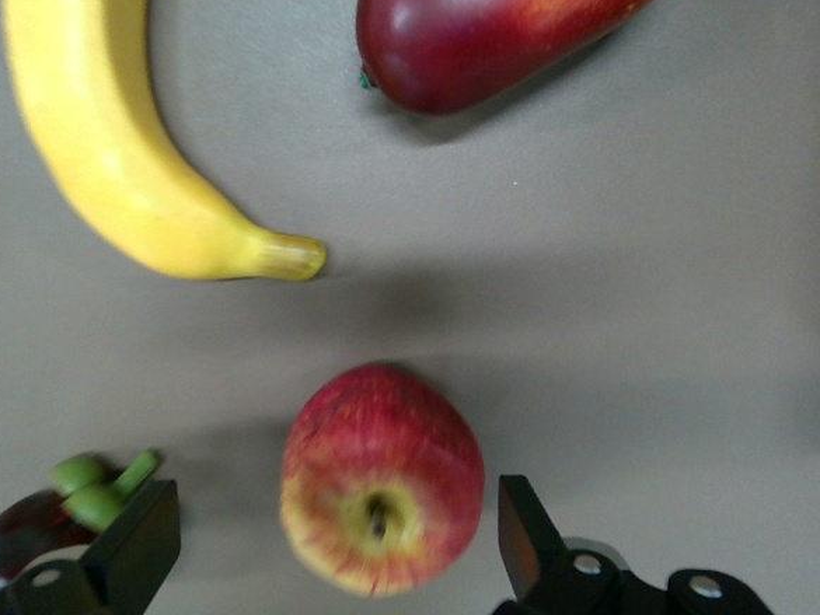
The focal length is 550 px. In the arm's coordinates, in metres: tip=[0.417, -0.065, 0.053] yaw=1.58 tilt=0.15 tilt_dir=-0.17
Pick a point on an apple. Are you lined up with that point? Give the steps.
Apple: pixel (381, 478)
Going straight down, the gripper lands at: (345, 464)
Offset right in the picture ≈ 0.012 m
Offset up in the picture ≈ -0.006 m
Picture right, in the arm's axes = (cos(yaw), sin(yaw)) = (cos(1.58), sin(1.58)) = (-0.009, 1.000)
Picture up, in the arm's axes = (-sin(yaw), cos(yaw)) = (-1.000, -0.009)
Move = offset right · picture right + offset up · picture up = 0.012 · (-0.009, 1.000) + (-0.006) · (-1.000, -0.009) = (0.006, 0.012) m
Target = tip + move = (0.417, -0.065) + (0.006, 0.012) = (0.423, -0.053) m
Distance to move = √(0.006² + 0.012²) = 0.013 m
Lined up (within 0.02 m)? 0.013 < 0.02, so yes
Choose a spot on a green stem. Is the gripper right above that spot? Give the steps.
Green stem: pixel (97, 506)
Going straight down, the gripper lands at: (345, 464)
Offset right in the picture ≈ -0.098 m
Offset up in the picture ≈ -0.030 m
Picture right, in the arm's axes = (cos(yaw), sin(yaw)) = (cos(1.58), sin(1.58)) = (-0.009, 1.000)
Picture up, in the arm's axes = (-sin(yaw), cos(yaw)) = (-1.000, -0.009)
Move = offset right · picture right + offset up · picture up = -0.098 · (-0.009, 1.000) + (-0.030) · (-1.000, -0.009) = (0.031, -0.098) m
Target = tip + move = (0.417, -0.065) + (0.031, -0.098) = (0.448, -0.163) m
Distance to move = √(0.031² + (-0.098)²) = 0.103 m
Lined up (within 0.02 m)? 0.103 ≥ 0.02, so no
